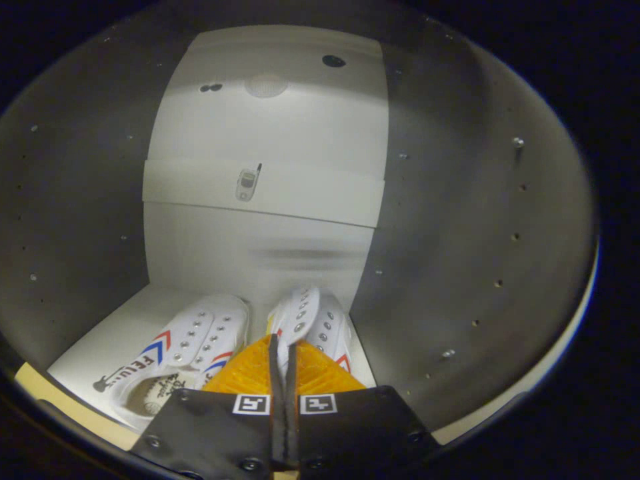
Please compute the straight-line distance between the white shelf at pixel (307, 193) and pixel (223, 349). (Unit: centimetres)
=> 23
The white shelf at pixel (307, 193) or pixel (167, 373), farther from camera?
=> white shelf at pixel (307, 193)
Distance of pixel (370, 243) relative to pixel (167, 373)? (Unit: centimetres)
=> 30
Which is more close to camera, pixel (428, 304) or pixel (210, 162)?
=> pixel (428, 304)
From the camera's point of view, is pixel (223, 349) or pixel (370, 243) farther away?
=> pixel (370, 243)
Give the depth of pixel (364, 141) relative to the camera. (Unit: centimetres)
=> 27
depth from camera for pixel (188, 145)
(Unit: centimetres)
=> 23
